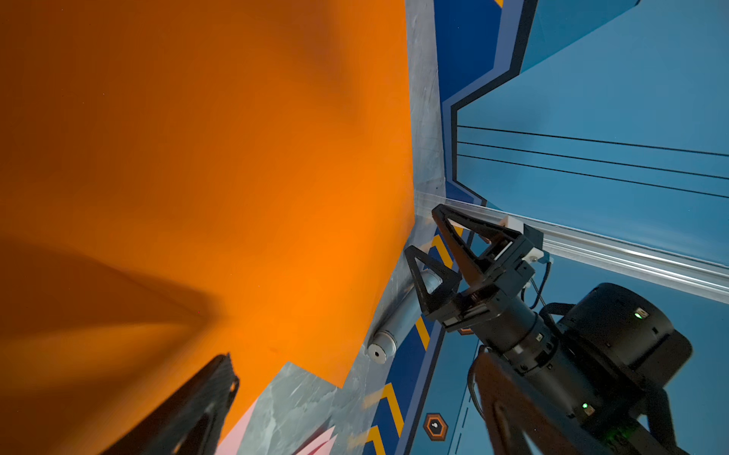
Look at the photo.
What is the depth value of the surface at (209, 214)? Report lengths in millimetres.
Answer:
91 millimetres
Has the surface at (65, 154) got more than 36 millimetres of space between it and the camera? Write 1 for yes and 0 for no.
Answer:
1
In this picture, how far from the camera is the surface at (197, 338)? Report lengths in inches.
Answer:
3.9 inches
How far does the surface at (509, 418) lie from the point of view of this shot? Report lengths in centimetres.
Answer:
8.2 centimetres
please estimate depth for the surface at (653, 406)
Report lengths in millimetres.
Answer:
199 millimetres
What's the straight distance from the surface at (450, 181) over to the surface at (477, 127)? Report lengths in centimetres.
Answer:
17.6 centimetres
